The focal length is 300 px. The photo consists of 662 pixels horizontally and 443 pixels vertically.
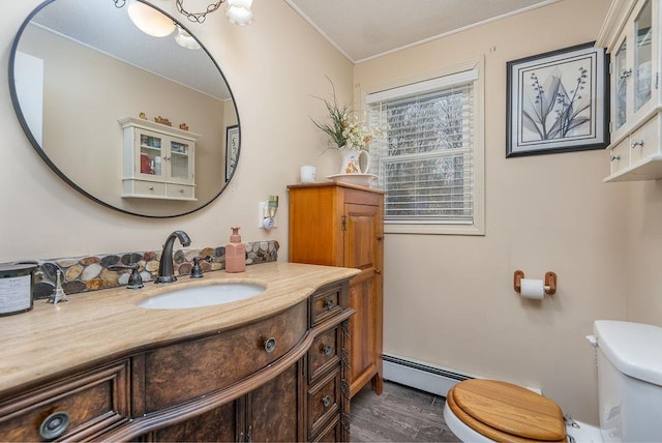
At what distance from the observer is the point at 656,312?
125 centimetres

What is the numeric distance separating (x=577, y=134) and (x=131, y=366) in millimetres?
2275

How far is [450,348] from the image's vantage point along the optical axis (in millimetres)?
2078

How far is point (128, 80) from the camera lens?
111cm

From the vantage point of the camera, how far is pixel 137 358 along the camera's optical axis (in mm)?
604

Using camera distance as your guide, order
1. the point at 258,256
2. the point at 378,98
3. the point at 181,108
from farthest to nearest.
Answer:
the point at 378,98 → the point at 258,256 → the point at 181,108

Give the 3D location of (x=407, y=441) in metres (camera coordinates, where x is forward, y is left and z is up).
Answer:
(1.64, -0.42, -1.20)

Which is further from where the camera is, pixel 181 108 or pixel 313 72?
pixel 313 72

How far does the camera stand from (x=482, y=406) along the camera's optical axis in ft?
4.06

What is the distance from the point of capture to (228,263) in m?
1.35

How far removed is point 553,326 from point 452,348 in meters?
0.62

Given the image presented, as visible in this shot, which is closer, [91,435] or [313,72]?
[91,435]

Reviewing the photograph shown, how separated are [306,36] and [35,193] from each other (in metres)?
1.74

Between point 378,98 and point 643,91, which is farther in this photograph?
point 378,98

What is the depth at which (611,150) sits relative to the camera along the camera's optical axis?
1356 mm

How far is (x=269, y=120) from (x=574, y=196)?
1807 millimetres

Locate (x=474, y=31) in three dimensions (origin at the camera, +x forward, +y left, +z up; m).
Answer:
(2.03, -0.97, 1.28)

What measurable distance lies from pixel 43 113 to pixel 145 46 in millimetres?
454

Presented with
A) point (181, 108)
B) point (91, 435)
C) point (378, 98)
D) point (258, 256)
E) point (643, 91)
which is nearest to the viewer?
point (91, 435)

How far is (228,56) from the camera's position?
4.81 ft

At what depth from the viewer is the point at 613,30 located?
1266mm

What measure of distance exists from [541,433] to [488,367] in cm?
94

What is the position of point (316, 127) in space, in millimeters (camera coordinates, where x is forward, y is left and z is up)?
(2086, 104, 650)
